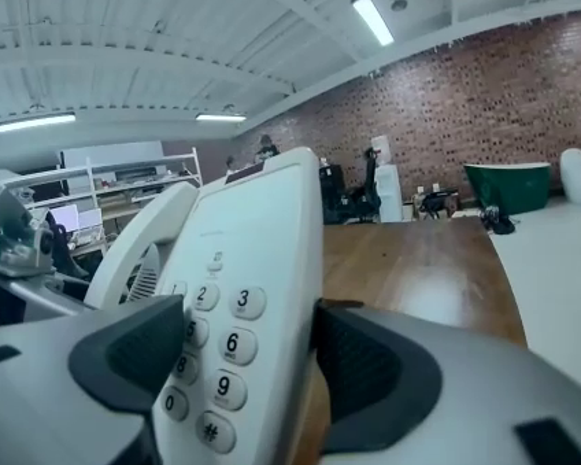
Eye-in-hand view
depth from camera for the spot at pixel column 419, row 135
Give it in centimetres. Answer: Its depth is about 272.0 centimetres.
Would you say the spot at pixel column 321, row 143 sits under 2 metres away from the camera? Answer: No.
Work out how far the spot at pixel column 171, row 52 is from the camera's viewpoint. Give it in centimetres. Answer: I'd say 162.6 centimetres.
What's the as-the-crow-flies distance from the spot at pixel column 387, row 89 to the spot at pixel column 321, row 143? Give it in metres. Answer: It's about 1.478 metres.
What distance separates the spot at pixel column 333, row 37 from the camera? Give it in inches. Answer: That's 79.5 inches.
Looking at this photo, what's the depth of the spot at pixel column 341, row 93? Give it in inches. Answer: Around 123.4 inches.
